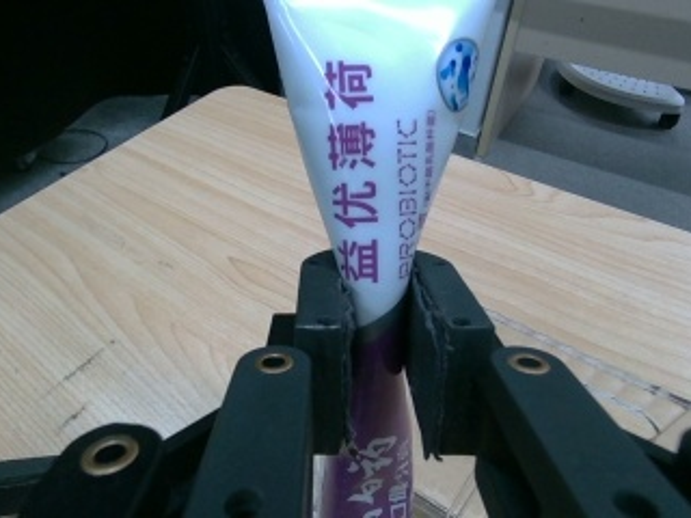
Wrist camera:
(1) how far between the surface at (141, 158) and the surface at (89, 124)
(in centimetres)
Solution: 128.3 cm
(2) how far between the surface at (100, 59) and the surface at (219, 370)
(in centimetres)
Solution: 137.3 cm
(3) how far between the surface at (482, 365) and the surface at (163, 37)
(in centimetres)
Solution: 149.4 cm
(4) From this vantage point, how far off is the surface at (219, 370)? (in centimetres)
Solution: 23.4 cm
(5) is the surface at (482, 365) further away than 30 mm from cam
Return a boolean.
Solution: true
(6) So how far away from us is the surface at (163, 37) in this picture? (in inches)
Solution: 51.5 in
